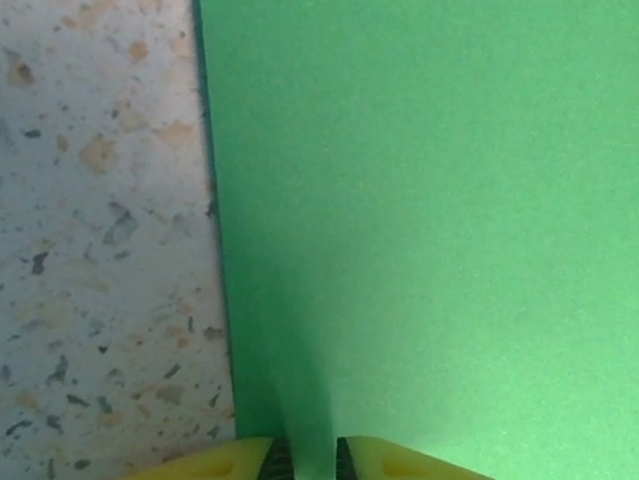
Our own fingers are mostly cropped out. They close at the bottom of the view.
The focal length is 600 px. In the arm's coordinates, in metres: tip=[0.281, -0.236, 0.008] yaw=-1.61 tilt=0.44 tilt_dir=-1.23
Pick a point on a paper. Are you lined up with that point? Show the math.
Paper: pixel (468, 183)
Where the gripper would land: (305, 465)
Gap right in the picture ≈ 0.025 m
Gap up in the picture ≈ 0.042 m
Picture right, in the arm's axes = (cos(yaw), sin(yaw)) = (cos(-1.61), sin(-1.61)) = (-0.039, -0.999)
Picture up, in the arm's axes = (-sin(yaw), cos(yaw)) = (0.999, -0.039)
Move = gap right * picture right + gap up * picture up = 0.025 * (-0.039, -0.999) + 0.042 * (0.999, -0.039) = (0.041, -0.027) m
Goal = tip + move = (0.281, -0.236) + (0.041, -0.027) = (0.322, -0.263) m
Distance to move = sqrt(0.041^2 + (-0.027)^2) = 0.049 m
Lined up (within 0.02 m)? 0.049 >= 0.02, so no
